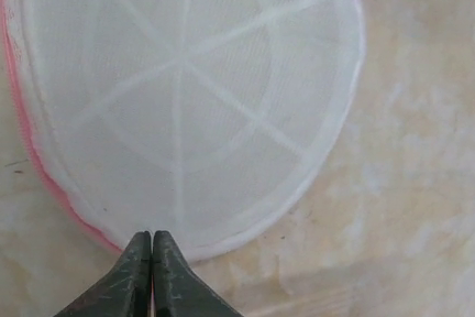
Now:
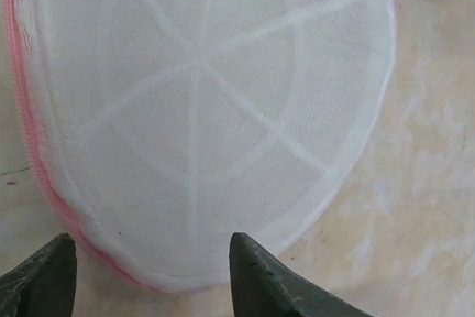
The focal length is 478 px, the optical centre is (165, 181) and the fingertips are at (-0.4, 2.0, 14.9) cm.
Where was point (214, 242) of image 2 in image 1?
[200, 220]
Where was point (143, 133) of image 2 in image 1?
[130, 125]
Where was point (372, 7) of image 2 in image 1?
[338, 3]
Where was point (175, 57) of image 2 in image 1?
[157, 58]
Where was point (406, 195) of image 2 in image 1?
[397, 177]
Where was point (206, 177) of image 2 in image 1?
[191, 163]
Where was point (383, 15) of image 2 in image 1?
[350, 10]
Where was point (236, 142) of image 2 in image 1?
[219, 131]
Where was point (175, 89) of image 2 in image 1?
[158, 86]
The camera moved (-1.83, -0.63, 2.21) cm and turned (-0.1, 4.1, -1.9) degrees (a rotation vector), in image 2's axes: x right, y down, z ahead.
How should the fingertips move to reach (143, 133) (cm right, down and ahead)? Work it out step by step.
Same point in image 1: (130, 125)
Lens distortion: small
With the camera's turn undone = (130, 125) rotated by (0.1, -4.1, 1.9) degrees = (97, 122)
Shift in x = 97 − 143 = -46 px
Pixels from centre = 97 − 165 = -68 px
Depth = (focal length × move right − pixels from centre × move ahead) / shift = (478 × (-1.83) − (-68) × 2.21) / (-46) = (-874.74 − (-150.28)) / (-46) = -724.46 / (-46) = 15.7 cm
Right of the camera = (x − centre x) × depth / focal length = (143 − 165) × 15.7 / 478 = -0.7 cm
Down from the camera = (y − centre y) × depth / focal length = (133 − 181) × 15.7 / 478 = -1.6 cm
From the fingertips = (right, down, depth) − fingertips = (-0.7, -1.6, 15.7) − (-0.4, 2.0, 14.9) = (-0.3, -3.6, 0.8) cm
Would closing now pinch that exact spot? no
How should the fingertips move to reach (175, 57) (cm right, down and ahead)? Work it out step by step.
Same point in image 1: (157, 58)
Lens distortion: small
With the camera's turn undone = (157, 58) rotated by (0.1, -4.1, 1.9) degrees = (127, 56)
Shift in x = 127 − 175 = -48 px
Pixels from centre = 127 − 165 = -38 px
Depth = (focal length × move right − pixels from centre × move ahead) / shift = (478 × (-1.83) − (-38) × 2.21) / (-48) = (-874.74 − (-83.98)) / (-48) = -790.76 / (-48) = 16.5 cm
Right of the camera = (x − centre x) × depth / focal length = (175 − 165) × 16.5 / 478 = 0.3 cm
Down from the camera = (y − centre y) × depth / focal length = (57 − 181) × 16.5 / 478 = -4.3 cm
From the fingertips = (right, down, depth) − fingertips = (0.3, -4.3, 16.5) − (-0.4, 2.0, 14.9) = (0.7, -6.3, 1.6) cm
Would closing now pinch that exact spot? no
